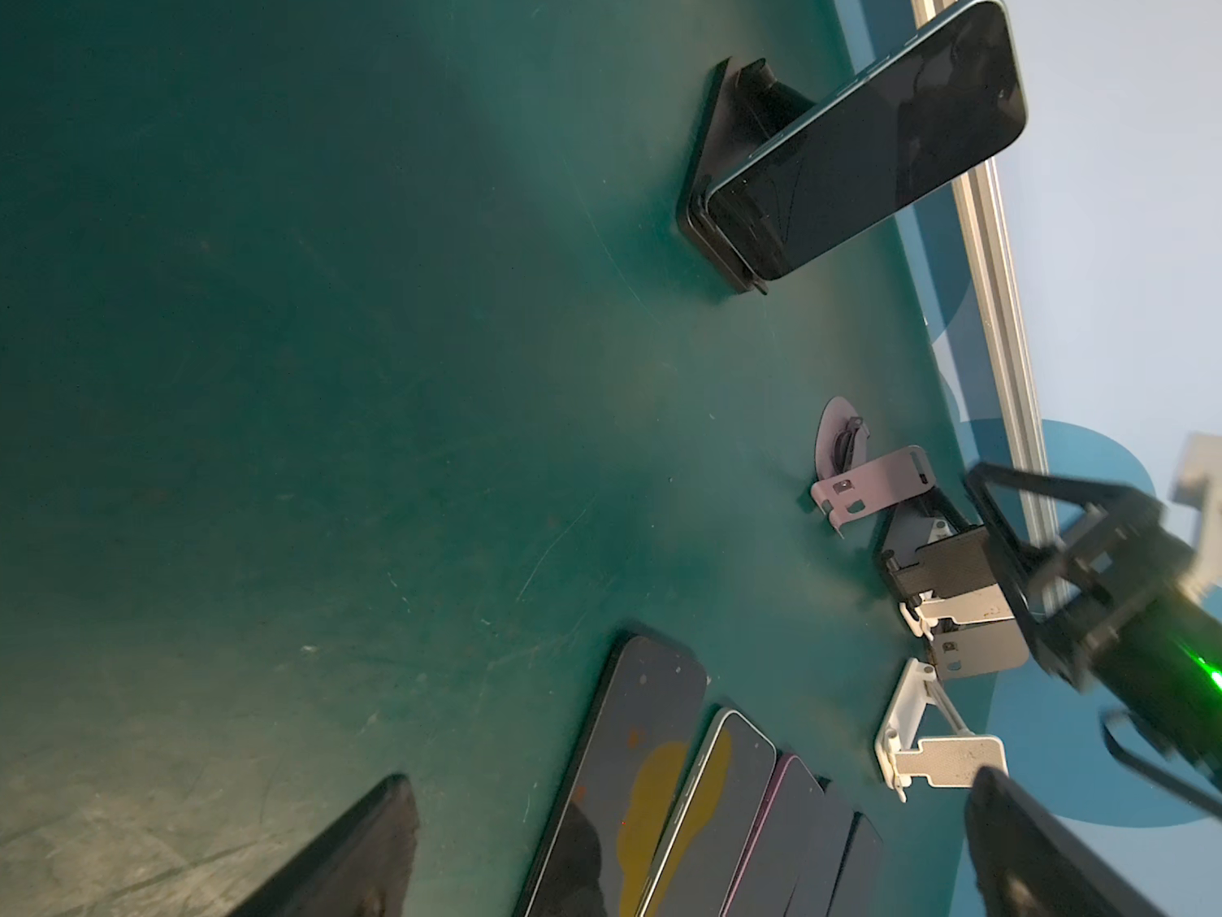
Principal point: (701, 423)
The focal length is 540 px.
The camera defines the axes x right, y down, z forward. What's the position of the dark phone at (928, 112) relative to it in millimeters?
(106, -154, 246)
